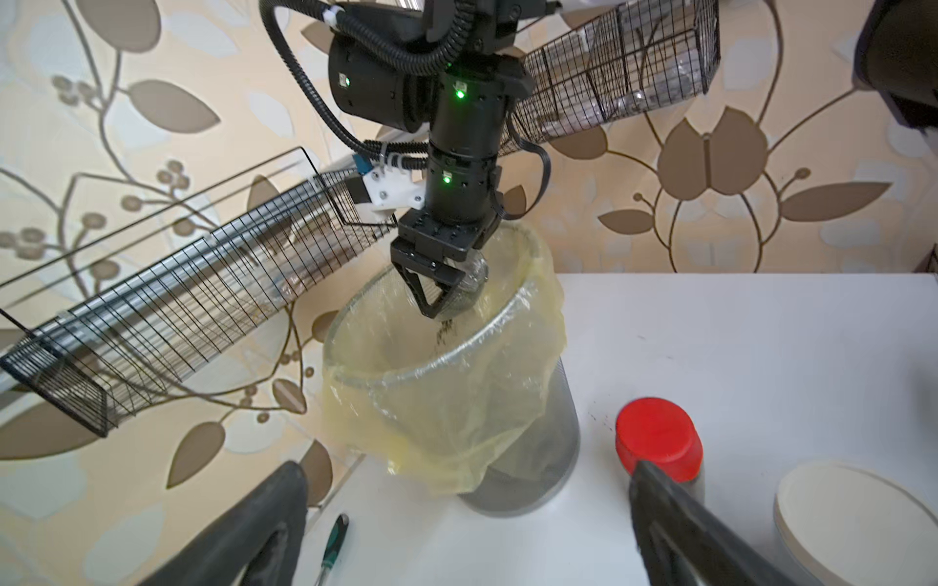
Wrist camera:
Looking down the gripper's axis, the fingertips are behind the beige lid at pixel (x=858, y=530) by 6 centimeters.
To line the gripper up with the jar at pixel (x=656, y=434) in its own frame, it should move 17 centimeters right and 15 centimeters down.
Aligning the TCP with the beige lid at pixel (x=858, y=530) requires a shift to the right.
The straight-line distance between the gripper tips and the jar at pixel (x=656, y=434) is 27 centimeters.
